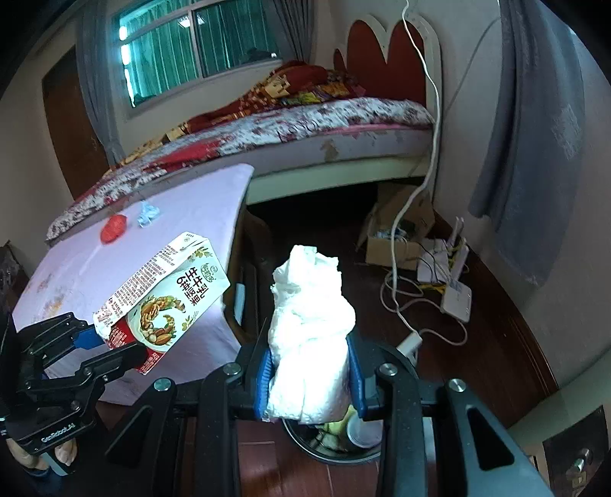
Between the white router located at (455, 291) and the bin located at (336, 440), the one that comes first in depth is the bin.
Relative to the camera, the crumpled white paper wad located at (309, 329) sits at a depth of 9.2cm.
The bed located at (306, 126) sits 67.6cm from the camera.
The white router located at (455, 291) lies at a distance from the bed located at (306, 126) of about 73.3cm.
Subtracting the depth of the spot at (137, 264) from that of the spot at (297, 200) gives 93.4cm.
